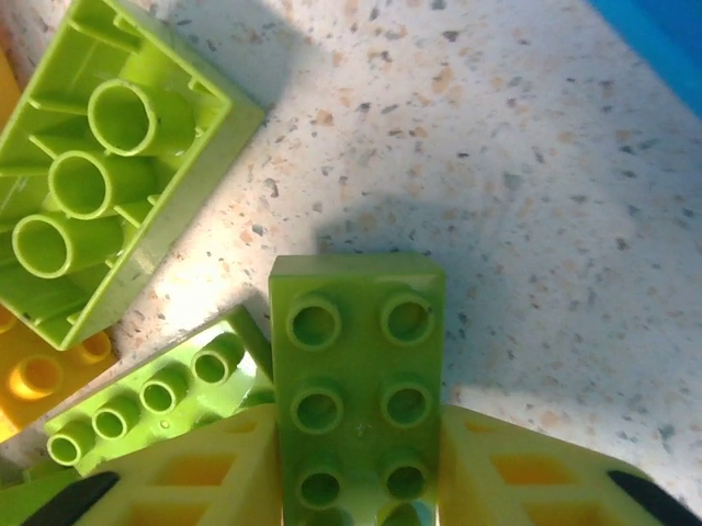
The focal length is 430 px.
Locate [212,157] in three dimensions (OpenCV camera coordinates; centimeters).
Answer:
(-2.7, -2.1, 8.3)

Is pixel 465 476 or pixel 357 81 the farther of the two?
pixel 357 81

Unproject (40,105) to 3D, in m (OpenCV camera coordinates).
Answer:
(-0.057, -0.029, 0.077)

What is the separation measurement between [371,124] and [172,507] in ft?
0.26

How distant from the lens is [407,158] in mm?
93

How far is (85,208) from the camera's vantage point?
0.276 feet

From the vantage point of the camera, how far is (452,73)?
0.289 ft

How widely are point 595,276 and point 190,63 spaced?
0.304 ft

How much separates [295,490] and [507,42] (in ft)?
0.32

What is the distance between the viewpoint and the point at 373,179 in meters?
0.10

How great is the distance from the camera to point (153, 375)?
10.1 cm

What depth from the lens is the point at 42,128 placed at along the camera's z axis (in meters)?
0.08

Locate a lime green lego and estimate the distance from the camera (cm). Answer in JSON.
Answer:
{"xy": [358, 373], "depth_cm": 8.0}

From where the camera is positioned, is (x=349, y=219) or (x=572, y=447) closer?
(x=572, y=447)

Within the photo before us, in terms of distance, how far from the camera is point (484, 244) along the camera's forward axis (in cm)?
9.6

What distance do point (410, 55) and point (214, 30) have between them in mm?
43

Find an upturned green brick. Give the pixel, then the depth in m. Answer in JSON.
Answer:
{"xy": [110, 185], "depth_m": 0.080}

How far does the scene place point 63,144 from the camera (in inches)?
3.34
